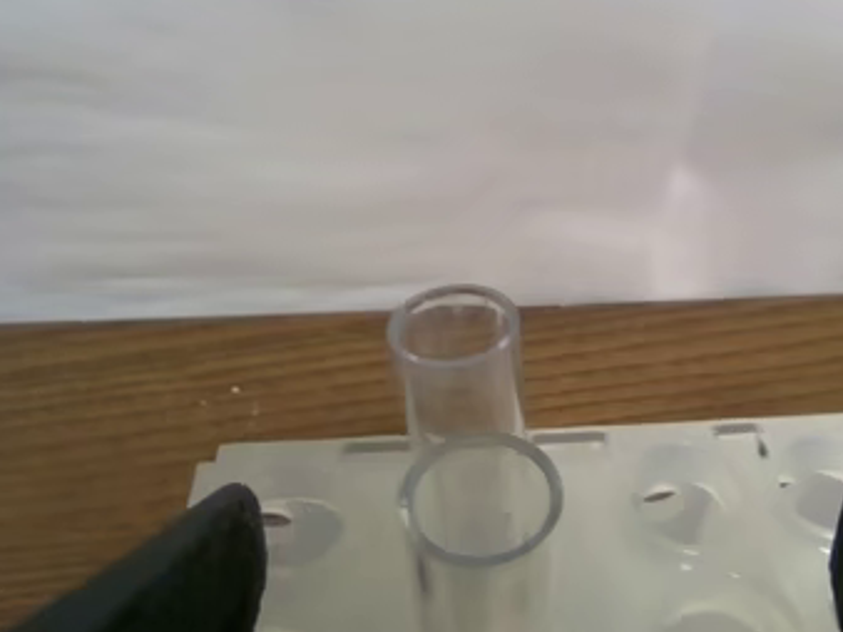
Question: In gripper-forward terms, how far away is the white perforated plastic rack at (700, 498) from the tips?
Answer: 32 millimetres.

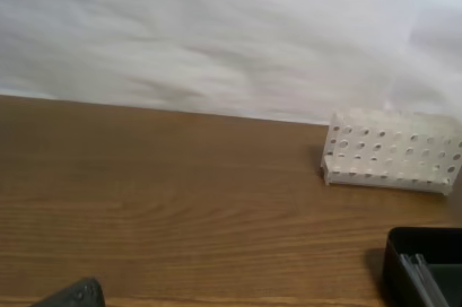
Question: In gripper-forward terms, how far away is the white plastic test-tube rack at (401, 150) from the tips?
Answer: 387 millimetres.

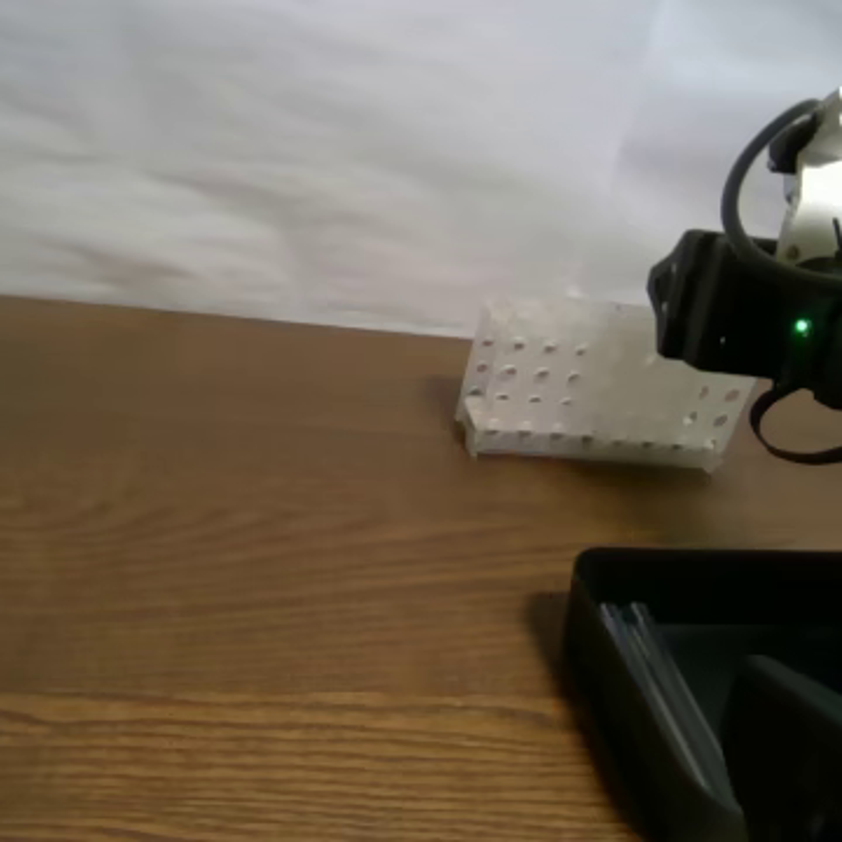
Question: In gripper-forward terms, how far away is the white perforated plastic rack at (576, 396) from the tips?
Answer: 385 millimetres.

